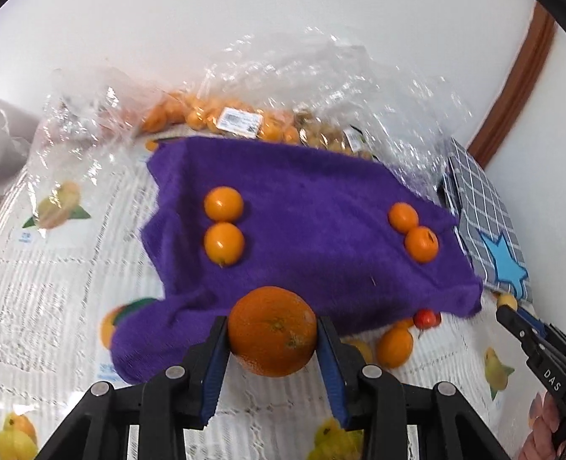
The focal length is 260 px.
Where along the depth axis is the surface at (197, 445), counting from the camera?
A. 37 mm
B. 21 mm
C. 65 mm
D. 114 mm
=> D
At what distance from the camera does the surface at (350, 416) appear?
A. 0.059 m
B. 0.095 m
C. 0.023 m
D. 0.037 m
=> A
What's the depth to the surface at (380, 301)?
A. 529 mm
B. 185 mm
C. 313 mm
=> B
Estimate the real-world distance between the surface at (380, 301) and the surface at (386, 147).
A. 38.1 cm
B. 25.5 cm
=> B
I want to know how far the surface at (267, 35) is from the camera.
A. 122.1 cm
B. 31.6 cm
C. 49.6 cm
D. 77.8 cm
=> B
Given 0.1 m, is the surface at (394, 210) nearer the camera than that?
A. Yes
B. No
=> B
